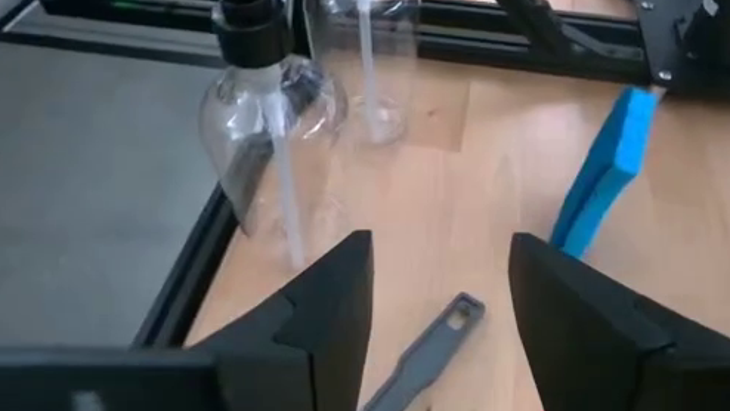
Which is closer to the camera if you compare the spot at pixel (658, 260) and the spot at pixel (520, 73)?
Depth-wise, of the spot at pixel (658, 260) and the spot at pixel (520, 73), the nearer is the spot at pixel (658, 260).
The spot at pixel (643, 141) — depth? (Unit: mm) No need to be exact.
The depth of the spot at pixel (643, 141) is 229 millimetres.
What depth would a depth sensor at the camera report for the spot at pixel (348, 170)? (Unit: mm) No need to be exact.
The distance between the lens and the spot at pixel (348, 170) is 357 millimetres.
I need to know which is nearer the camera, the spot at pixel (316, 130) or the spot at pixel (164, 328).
Out of the spot at pixel (316, 130) and the spot at pixel (164, 328), closest to the camera is the spot at pixel (316, 130).
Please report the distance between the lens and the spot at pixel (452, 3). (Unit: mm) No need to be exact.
Judging by eye, the spot at pixel (452, 3) is 447 millimetres from the camera.
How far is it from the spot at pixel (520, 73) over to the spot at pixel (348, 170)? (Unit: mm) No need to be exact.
Measured point to point, the spot at pixel (520, 73) and the spot at pixel (348, 170) are 184 millimetres apart.
